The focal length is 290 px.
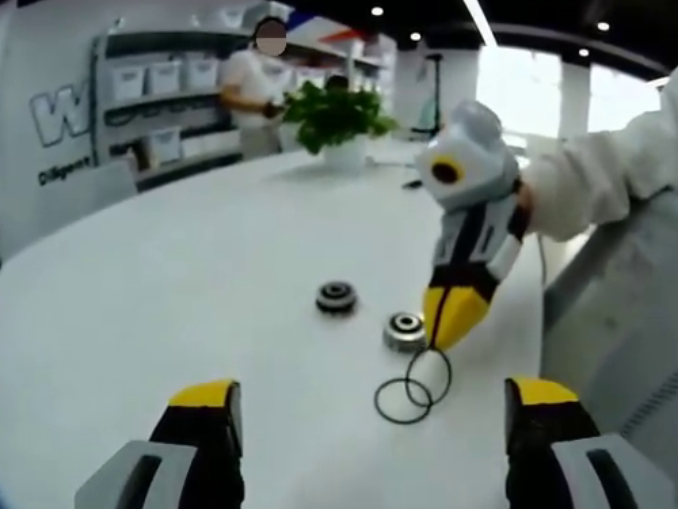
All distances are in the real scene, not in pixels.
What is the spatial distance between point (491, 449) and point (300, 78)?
331.7 centimetres

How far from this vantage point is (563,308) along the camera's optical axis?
27.4 centimetres

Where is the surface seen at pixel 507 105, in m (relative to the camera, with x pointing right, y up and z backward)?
(2.839, 2.587, -3.848)

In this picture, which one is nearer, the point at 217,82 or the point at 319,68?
the point at 217,82

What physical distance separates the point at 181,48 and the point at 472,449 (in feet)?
9.634

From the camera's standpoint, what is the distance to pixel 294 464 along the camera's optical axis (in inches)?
6.01

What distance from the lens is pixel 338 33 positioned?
3.263 metres

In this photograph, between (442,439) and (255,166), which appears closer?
(442,439)

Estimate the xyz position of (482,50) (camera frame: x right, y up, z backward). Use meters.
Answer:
(2.430, 3.633, -3.701)

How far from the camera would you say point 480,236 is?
20.4 cm

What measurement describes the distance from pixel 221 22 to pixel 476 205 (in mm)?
2595

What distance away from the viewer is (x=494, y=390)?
7.55 inches

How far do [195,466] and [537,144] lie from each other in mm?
5394

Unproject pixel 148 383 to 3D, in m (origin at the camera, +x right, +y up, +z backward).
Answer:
(-0.177, -0.116, -0.202)

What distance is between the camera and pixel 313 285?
1.124 feet

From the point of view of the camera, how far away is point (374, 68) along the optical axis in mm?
3752

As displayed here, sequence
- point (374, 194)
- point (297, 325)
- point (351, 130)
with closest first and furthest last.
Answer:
1. point (297, 325)
2. point (374, 194)
3. point (351, 130)

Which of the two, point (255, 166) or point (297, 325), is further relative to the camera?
point (255, 166)

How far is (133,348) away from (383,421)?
0.848ft

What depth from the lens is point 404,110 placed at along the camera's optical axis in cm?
440.7

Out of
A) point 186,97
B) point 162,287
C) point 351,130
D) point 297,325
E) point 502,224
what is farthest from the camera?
point 186,97

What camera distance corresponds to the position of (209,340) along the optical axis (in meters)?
0.260

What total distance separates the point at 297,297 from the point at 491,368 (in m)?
0.216
